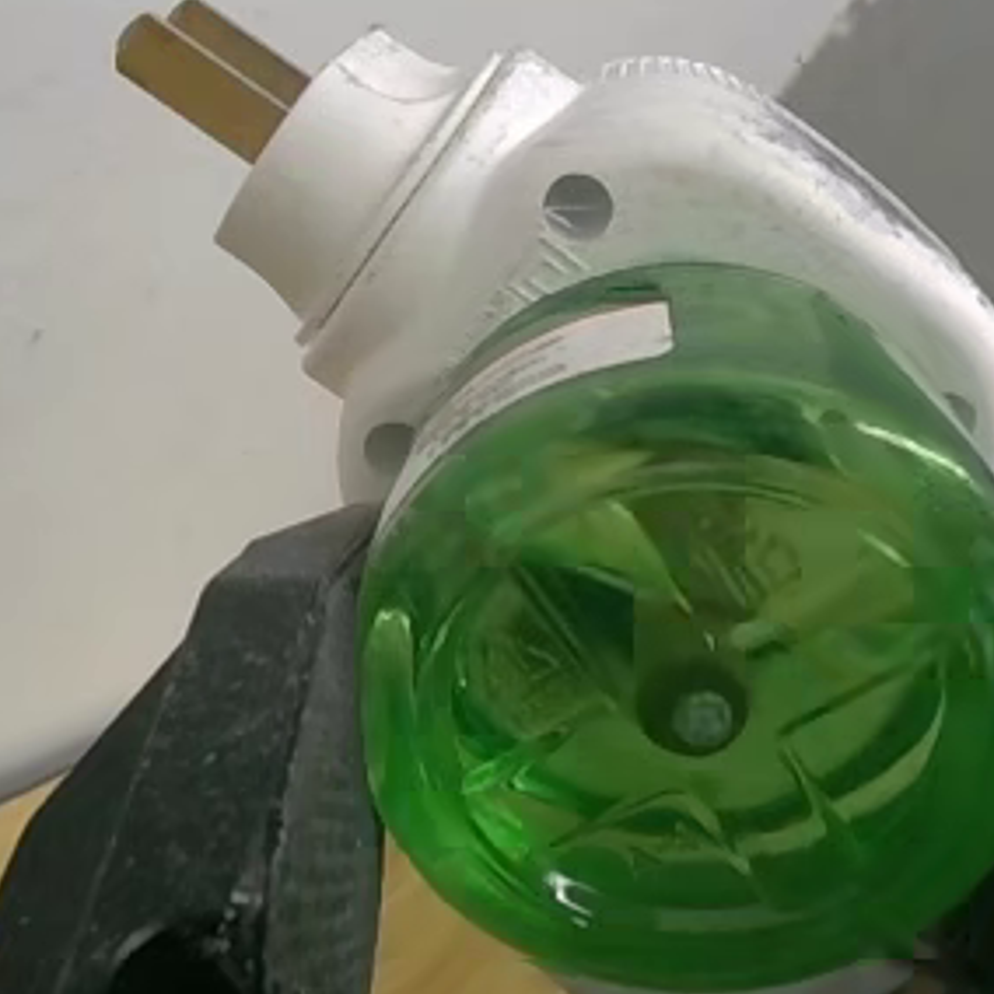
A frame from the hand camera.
Should the camera swing right or left to bring the small white cap located at column 302, row 218 toward the centre of the view? Answer in JSON.
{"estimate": "left"}
If this shot were displayed unmirrored, unlike a selfie preview, is the translucent green bottle located at column 712, row 663 on the left or right of the small white cap located at column 302, row 218? Answer in JSON.
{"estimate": "right"}
Does the small white cap located at column 302, row 218 need a bigger clear spot on the shelf than the translucent green bottle located at column 712, row 663 before the robot sets it down? Answer in JSON.
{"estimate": "no"}
If a list named the small white cap located at column 302, row 218 as the bulky one and the translucent green bottle located at column 712, row 663 as the compact one, would the list contain an error? Answer in JSON.
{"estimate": "yes"}
